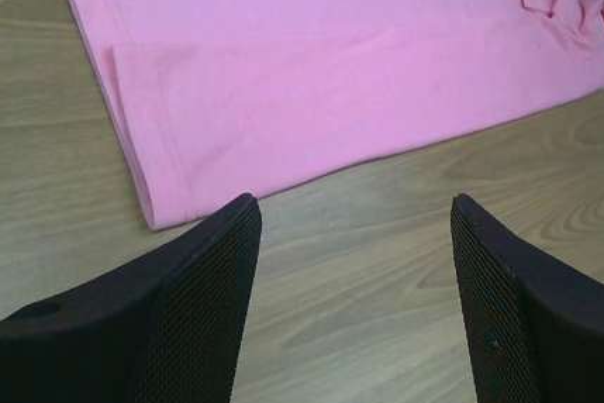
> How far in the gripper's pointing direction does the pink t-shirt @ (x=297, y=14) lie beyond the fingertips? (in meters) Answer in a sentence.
Projected onto the approach axis, the distance from the fingertips to the pink t-shirt @ (x=297, y=14) comes to 0.227 m.
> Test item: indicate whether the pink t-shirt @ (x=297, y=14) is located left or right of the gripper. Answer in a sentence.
To line up with the pink t-shirt @ (x=297, y=14), the gripper must shift left.
